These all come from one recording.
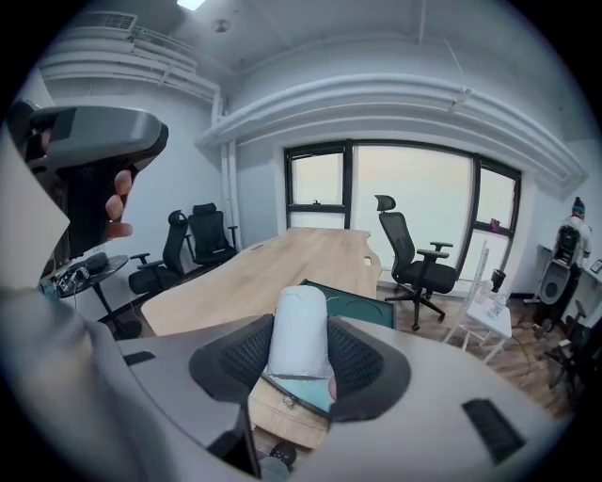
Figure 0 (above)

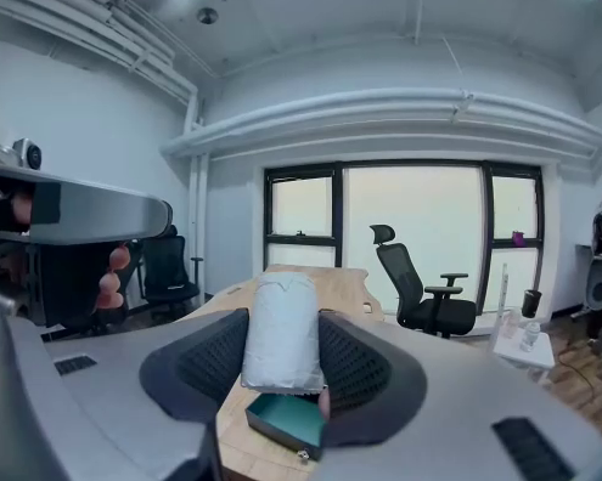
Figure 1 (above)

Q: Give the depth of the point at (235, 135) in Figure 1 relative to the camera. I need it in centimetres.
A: 156 centimetres.
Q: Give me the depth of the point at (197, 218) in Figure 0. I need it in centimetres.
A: 166 centimetres.
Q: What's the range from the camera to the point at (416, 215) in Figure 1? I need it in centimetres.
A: 186 centimetres.
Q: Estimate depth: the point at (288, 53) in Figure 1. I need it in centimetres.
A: 151 centimetres.
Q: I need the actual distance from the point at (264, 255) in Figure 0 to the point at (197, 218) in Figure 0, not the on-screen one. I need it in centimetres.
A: 155 centimetres.
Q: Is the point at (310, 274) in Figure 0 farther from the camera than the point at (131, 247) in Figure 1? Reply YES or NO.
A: NO.
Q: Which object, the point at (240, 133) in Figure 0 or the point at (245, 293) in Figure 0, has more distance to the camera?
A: The point at (240, 133) in Figure 0.
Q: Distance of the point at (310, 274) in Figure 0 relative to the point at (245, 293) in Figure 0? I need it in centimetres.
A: 26 centimetres.
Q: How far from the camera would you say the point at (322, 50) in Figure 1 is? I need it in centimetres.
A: 145 centimetres.
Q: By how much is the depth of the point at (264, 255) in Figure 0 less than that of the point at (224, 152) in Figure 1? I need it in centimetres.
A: 126 centimetres.
